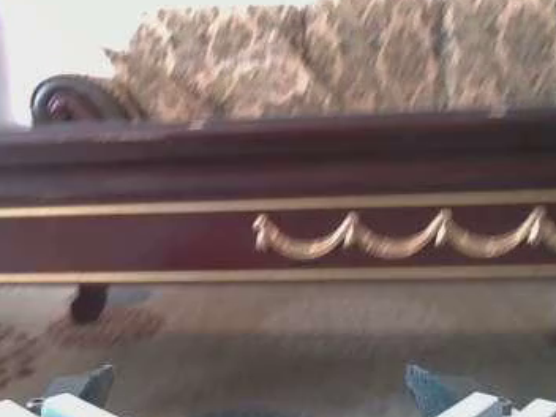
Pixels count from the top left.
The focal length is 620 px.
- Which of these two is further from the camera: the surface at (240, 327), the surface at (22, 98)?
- the surface at (22, 98)
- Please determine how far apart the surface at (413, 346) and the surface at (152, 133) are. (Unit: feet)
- 2.8ft
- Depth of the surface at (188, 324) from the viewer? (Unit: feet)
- 5.0ft
